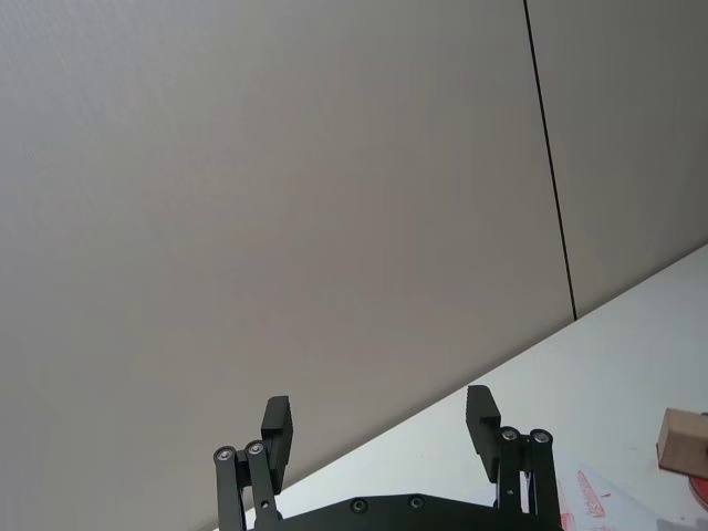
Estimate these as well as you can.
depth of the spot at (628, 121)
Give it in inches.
I'd estimate 22.3 inches.
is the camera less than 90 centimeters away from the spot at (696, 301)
yes
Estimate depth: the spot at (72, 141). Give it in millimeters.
Estimated at 309 millimeters.
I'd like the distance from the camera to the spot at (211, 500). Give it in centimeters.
About 39.7 centimeters from the camera.
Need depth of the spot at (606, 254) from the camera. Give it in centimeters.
That's 59.1 centimeters.
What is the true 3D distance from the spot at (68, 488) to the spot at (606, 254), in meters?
Close to 0.654 meters.
